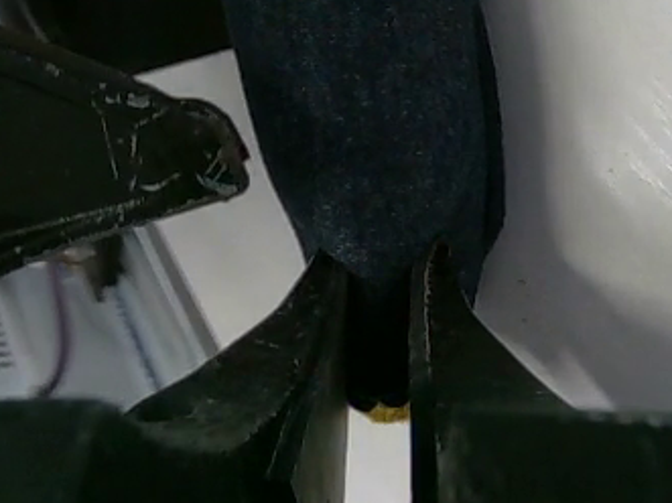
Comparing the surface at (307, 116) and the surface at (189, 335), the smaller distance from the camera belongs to the surface at (307, 116).
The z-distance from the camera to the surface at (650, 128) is 115 mm.
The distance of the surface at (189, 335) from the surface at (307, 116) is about 221 mm.
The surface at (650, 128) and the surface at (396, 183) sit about 40 mm from each other.
